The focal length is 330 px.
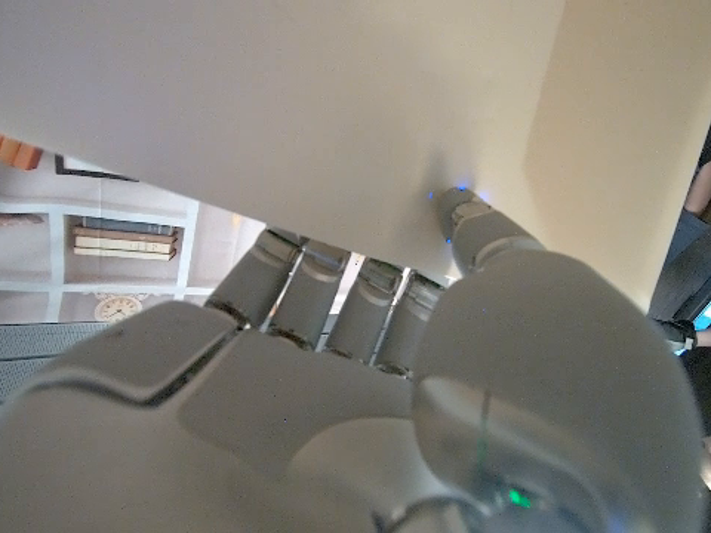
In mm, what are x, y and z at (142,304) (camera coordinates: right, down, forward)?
(-445, 74, 702)

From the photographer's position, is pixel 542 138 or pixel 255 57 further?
pixel 542 138

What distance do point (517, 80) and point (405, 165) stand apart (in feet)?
0.197

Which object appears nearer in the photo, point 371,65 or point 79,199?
point 371,65

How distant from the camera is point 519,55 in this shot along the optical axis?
137 millimetres

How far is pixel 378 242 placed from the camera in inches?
5.18

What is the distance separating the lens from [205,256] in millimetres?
706

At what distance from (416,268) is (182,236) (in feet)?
2.127

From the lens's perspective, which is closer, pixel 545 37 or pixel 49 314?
pixel 545 37

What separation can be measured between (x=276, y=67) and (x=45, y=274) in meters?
0.730

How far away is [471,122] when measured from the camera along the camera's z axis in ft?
0.446

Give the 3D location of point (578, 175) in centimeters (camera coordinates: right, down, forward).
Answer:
(10.4, -3.9, 15.1)

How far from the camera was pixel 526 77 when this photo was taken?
0.139 m

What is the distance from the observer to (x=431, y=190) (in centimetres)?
13.5

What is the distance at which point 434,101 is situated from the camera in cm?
13.1

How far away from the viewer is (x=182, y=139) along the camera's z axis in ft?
0.371

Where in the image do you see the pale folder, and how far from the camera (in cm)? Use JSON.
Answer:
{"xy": [255, 102], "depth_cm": 11.7}

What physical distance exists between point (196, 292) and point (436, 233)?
715 mm
